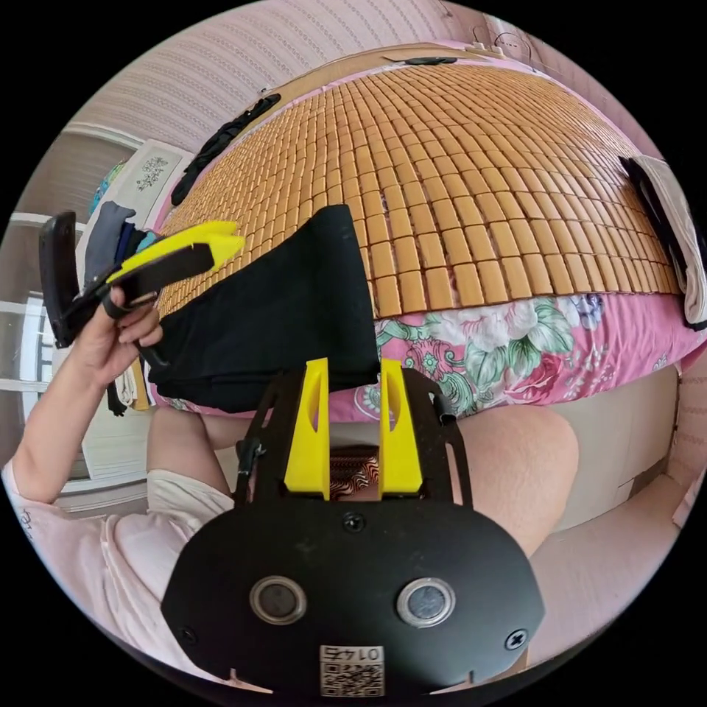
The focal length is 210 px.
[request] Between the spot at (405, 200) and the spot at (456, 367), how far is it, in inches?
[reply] About 7 in.
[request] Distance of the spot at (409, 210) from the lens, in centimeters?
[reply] About 17 cm.
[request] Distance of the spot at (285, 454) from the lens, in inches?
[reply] About 3 in.
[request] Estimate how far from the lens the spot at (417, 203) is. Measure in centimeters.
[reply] About 17 cm.
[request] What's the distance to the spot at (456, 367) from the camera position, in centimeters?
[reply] About 16 cm.
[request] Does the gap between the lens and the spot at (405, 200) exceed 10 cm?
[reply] Yes.
